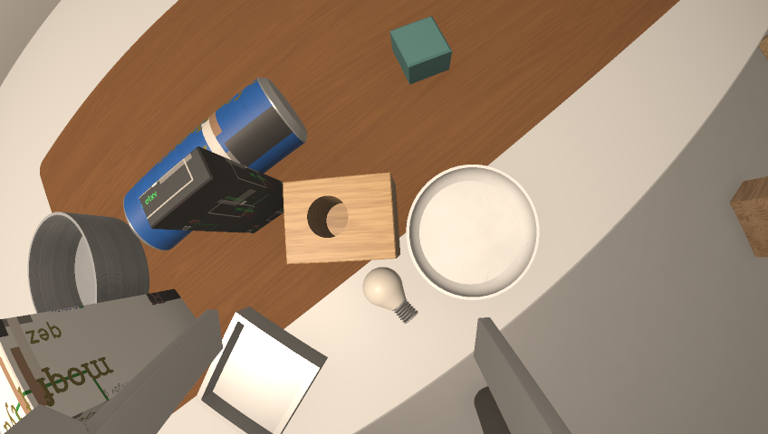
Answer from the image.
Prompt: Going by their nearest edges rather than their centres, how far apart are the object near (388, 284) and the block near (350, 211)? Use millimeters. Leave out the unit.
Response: 7

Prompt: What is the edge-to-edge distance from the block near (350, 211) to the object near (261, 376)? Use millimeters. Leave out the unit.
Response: 54

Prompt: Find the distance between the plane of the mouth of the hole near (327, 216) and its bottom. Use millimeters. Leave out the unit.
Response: 44

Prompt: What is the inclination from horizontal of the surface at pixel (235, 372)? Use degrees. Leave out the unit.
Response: 0

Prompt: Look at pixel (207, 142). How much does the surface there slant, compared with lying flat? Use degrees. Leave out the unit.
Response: 0

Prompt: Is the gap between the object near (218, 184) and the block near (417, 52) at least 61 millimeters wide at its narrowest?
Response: Yep.

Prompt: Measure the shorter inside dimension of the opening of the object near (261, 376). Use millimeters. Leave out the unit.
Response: 58

